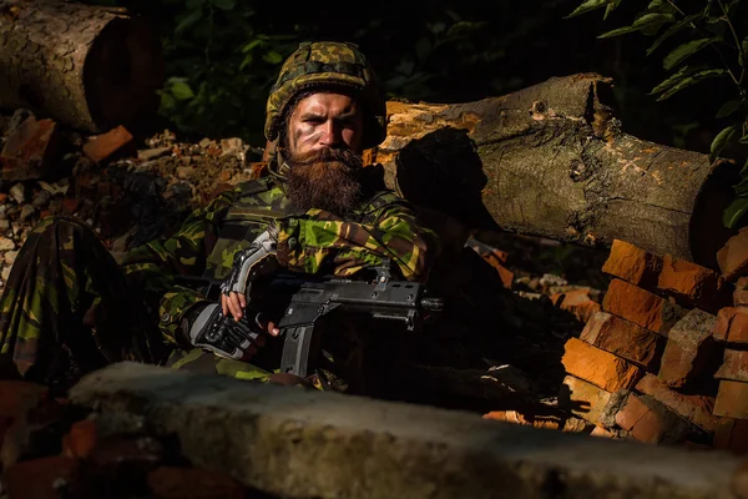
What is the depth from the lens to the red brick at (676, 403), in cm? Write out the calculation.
Edge pixels: (643, 376), (717, 420)
Physical size across the line of sight ≈ 36.8 cm
Apparent size = √((717 - 643)² + (420 - 376)²) = 86 px
Focal length ≈ 910 px
Distance = focal length × physical size / apparent size = 910 × 36.8 / 86 = 389.4 cm
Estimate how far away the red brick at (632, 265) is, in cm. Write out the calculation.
Edge pixels: (608, 255), (659, 274)
Physical size across the line of sight ≈ 23.9 cm
Apparent size = √((659 - 608)² + (274 - 255)²) = 54 px
Distance = focal length × physical size / apparent size = 910 × 23.9 / 54 = 402.8 cm
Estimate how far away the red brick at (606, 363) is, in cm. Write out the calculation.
Edge pixels: (563, 346), (639, 379)
Physical size across the line of sight ≈ 37.3 cm
Apparent size = √((639 - 563)² + (379 - 346)²) = 83 px
Distance = focal length × physical size / apparent size = 910 × 37.3 / 83 = 409.0 cm
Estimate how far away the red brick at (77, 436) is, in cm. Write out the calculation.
Edge pixels: (83, 419), (83, 459)
Physical size across the line of sight ≈ 10.1 cm
Apparent size = 459 - 419 = 40 px
Distance = focal length × physical size / apparent size = 910 × 10.1 / 40 = 229.8 cm
